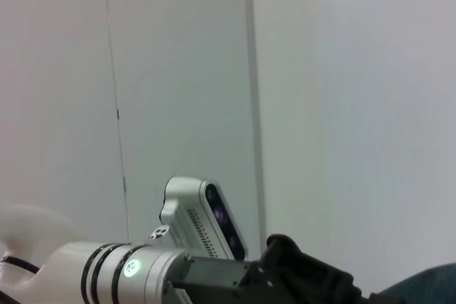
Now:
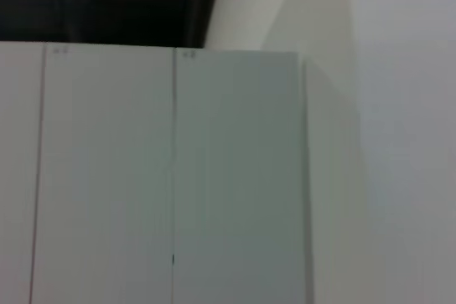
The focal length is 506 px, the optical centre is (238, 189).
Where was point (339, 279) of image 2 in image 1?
[282, 115]
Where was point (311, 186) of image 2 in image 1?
[253, 23]
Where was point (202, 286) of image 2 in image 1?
[148, 133]
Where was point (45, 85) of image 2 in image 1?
out of view
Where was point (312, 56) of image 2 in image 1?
out of view
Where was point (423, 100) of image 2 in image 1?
out of view
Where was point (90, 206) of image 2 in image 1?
[19, 55]
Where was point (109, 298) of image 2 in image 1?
[54, 150]
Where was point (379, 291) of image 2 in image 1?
[320, 120]
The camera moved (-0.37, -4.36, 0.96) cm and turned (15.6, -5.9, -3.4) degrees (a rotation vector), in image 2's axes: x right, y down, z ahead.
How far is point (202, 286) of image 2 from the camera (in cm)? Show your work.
Match in image 1: (148, 133)
Lens distortion: small
With the camera's turn undone = (148, 133) rotated by (-15.6, 5.9, 3.4) degrees = (200, 268)
Shift in y = 268 − 286 = -18 px
Pixels from centre = 268 − 189 = 79 px
Depth = (focal length × move down − pixels from centre × move ahead) / shift = (506 × (-4.36) − 79 × 0.96) / (-18) = (-2206.16 − 75.84) / (-18) = -2282 / (-18) = 126.8 cm
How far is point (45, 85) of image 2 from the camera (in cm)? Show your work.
Match in image 1: out of view, so can't triangulate
Depth ≈ 132.6 cm
